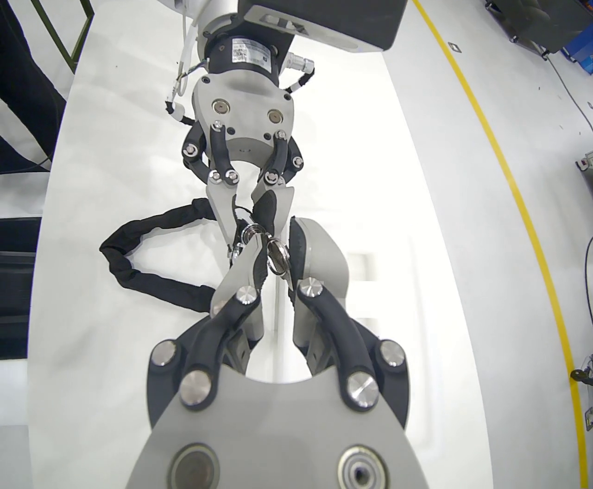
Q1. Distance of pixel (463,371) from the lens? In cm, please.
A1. 32.3 cm

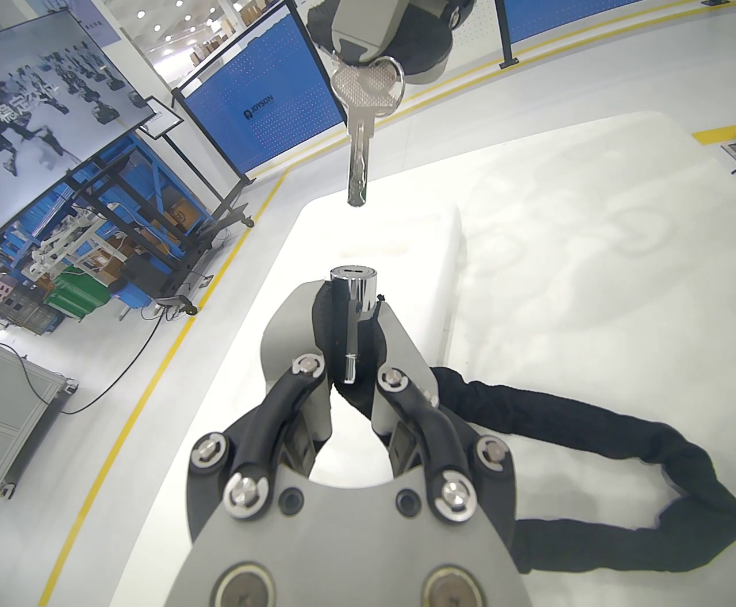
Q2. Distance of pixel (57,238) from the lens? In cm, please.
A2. 181.8 cm

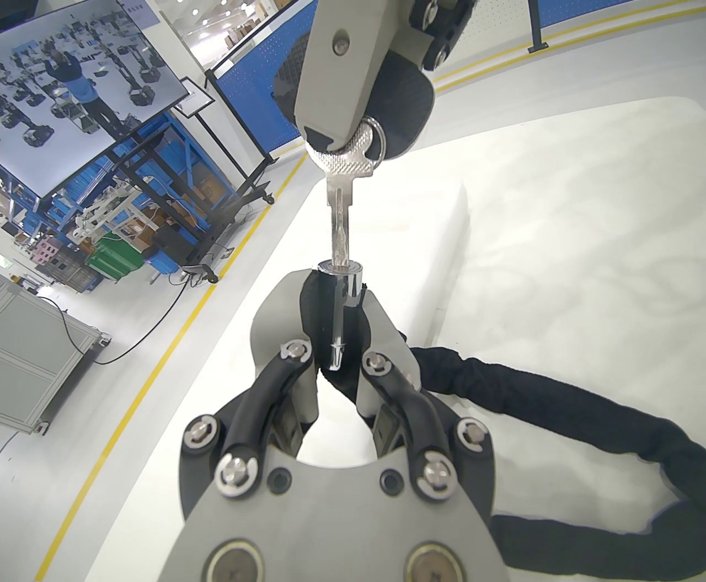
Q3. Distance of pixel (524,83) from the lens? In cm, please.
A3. 161.6 cm

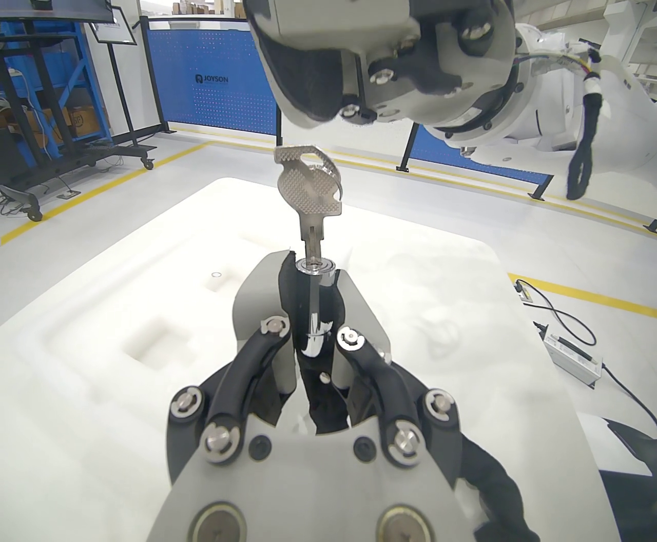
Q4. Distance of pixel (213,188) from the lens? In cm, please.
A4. 50.4 cm

